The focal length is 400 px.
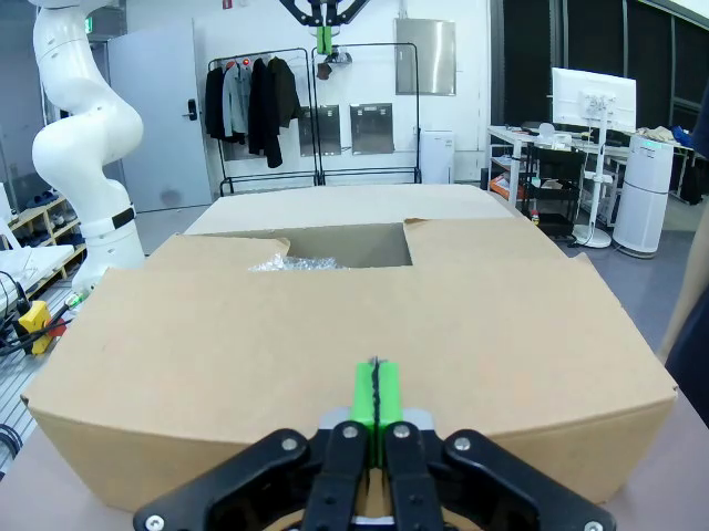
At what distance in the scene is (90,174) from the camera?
57.3 centimetres

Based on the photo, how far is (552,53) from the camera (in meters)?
3.270

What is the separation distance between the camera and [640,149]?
2.036 m

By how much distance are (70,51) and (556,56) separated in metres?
4.267

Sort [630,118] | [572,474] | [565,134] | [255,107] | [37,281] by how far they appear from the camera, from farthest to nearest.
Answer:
[255,107]
[565,134]
[630,118]
[37,281]
[572,474]

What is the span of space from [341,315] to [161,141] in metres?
3.818

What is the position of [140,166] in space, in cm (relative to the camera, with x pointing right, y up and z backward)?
(-197.0, 106.4, -347.0)

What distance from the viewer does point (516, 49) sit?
3288 mm

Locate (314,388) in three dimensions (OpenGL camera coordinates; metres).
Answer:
(-0.013, -0.049, -0.171)

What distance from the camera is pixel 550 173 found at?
7.907ft

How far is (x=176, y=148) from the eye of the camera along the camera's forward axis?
3.419m

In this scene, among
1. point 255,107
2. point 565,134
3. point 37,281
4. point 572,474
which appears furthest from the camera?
point 255,107

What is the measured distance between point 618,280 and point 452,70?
8.389 feet

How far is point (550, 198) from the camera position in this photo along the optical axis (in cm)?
242.5

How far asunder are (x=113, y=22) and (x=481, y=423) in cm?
468.9

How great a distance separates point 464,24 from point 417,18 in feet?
1.549

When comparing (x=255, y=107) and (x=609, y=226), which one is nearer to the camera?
(x=609, y=226)

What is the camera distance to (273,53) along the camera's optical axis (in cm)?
337.5

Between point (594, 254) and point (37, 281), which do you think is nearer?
point (37, 281)

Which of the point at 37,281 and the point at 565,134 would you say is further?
the point at 565,134

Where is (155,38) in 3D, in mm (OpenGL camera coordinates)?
(-1714, 2177, -2940)

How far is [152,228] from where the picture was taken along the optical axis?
323.4 cm

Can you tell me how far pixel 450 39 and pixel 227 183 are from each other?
8.635 ft
